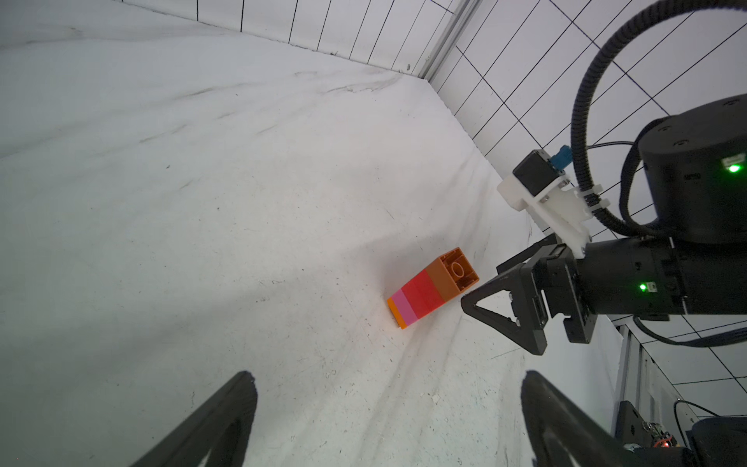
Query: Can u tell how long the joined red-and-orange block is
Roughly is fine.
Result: roughly 9 cm
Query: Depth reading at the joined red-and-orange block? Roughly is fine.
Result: roughly 21 cm
